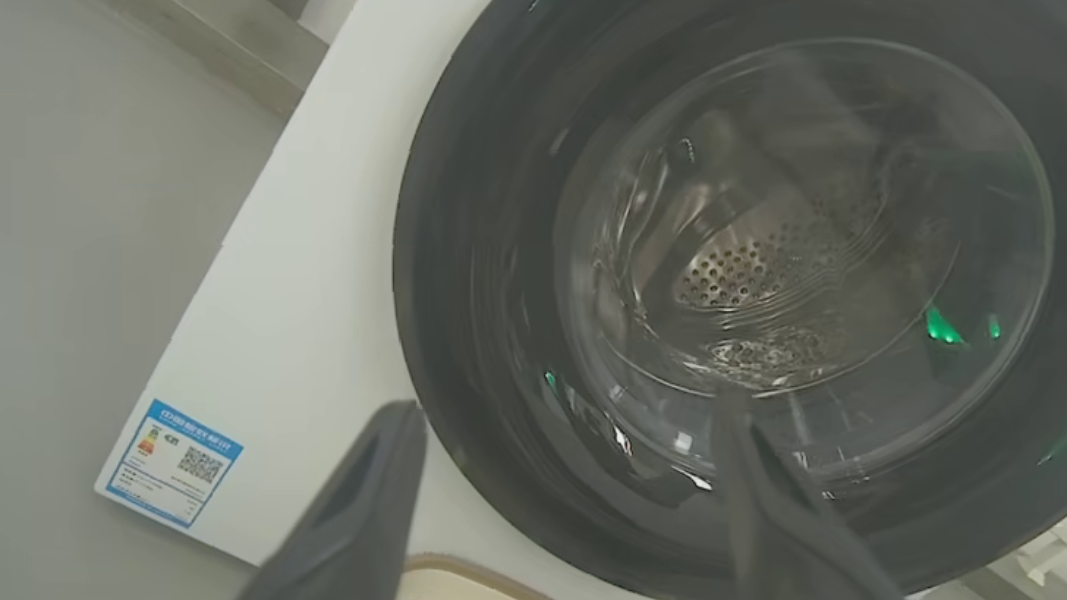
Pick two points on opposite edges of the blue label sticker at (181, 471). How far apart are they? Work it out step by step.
Actual span ≈ 6.7 cm
Opposite edges: (131, 444), (215, 490)
Span in the image = √((215 − 131)² + (490 − 444)²) = 96 px
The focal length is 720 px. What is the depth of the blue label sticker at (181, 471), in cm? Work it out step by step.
Depth = focal length × actual span ÷ span in the image = 720 × 6.7 ÷ 96 = 50.2 cm
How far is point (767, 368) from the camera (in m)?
0.536
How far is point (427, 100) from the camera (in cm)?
38.8
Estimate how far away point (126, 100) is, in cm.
95.7
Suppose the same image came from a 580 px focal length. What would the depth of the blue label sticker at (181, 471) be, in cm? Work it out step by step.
Depth = focal length × actual span ÷ span in the image = 580 × 6.7 ÷ 96 = 40.5 cm
